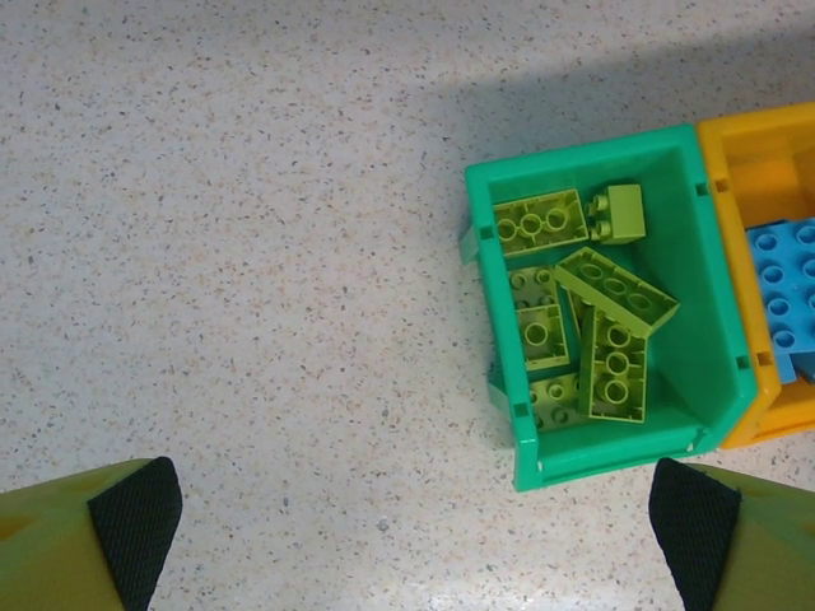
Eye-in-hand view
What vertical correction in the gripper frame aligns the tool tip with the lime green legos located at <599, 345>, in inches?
Down by 3.2 in
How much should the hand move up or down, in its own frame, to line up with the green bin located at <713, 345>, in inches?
Down by 2.4 in
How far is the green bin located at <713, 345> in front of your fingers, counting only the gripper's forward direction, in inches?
6.0 in
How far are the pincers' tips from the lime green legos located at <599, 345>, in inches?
9.0 in
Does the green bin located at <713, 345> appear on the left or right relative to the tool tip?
Right
